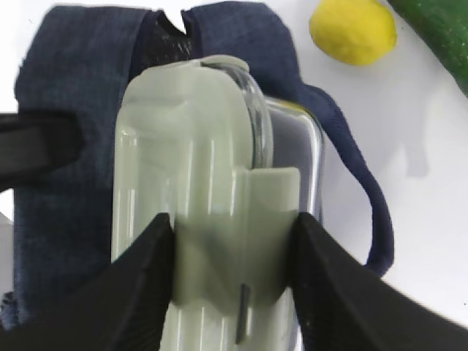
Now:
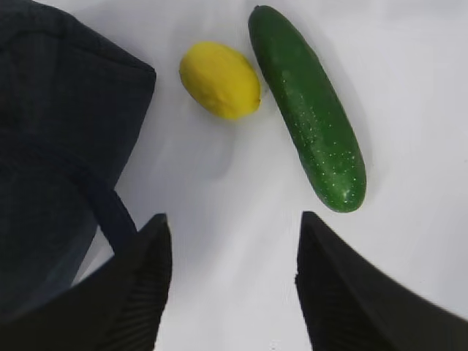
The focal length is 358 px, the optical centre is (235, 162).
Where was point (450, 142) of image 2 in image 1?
out of view
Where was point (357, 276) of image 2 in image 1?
on the gripper
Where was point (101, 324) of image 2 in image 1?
on the gripper
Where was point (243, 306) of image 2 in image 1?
[416, 263]
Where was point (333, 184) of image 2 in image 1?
out of view
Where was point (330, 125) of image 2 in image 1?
out of view
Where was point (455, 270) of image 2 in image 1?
out of view
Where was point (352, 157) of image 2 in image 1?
out of view
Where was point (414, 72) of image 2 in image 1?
out of view
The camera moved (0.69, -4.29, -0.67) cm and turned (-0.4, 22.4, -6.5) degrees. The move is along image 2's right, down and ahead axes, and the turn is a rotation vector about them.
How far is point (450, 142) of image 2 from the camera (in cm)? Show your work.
Same point in image 1: out of view, so can't triangulate
Depth by eye ≈ 30.8 cm
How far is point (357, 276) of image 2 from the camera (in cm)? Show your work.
Same point in image 1: it moves with the camera, so can't triangulate
Depth by eye ≈ 8.1 cm
